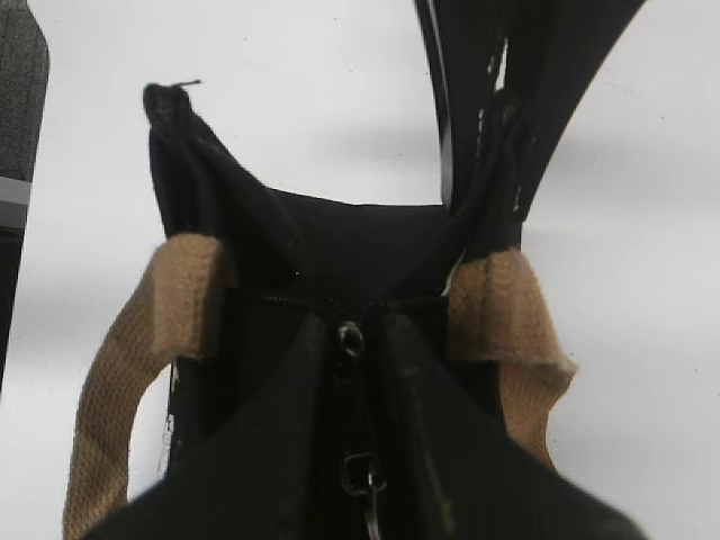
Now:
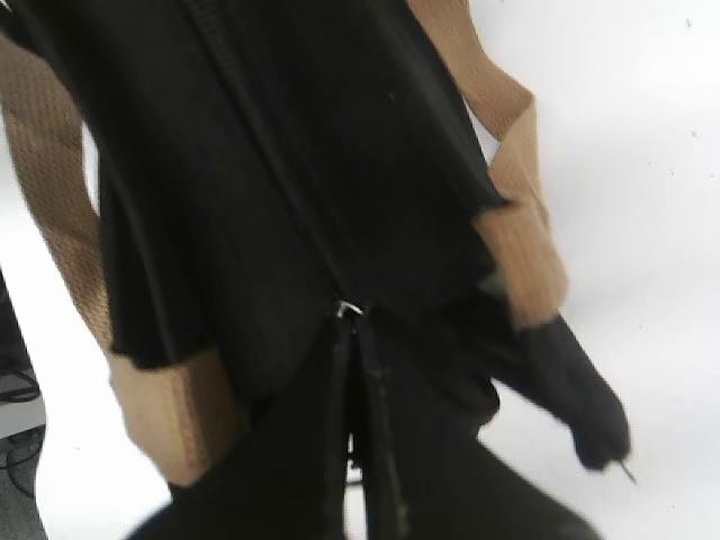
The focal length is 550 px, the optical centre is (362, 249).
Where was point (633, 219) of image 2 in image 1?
out of view
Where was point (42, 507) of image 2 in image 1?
out of view
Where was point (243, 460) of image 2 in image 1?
on the gripper
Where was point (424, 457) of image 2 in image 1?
on the gripper
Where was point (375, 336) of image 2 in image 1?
on the gripper
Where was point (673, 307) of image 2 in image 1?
out of view
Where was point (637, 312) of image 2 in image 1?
out of view
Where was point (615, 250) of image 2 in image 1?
out of view
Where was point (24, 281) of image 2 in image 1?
[19, 474]
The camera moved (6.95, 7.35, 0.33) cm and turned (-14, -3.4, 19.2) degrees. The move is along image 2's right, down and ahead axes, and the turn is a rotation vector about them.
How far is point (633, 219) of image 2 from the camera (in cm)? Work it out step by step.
Same point in image 1: out of view, so can't triangulate
Depth ≈ 28.3 cm
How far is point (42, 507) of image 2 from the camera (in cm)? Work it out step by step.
Same point in image 1: out of view, so can't triangulate
Depth ≈ 32.0 cm
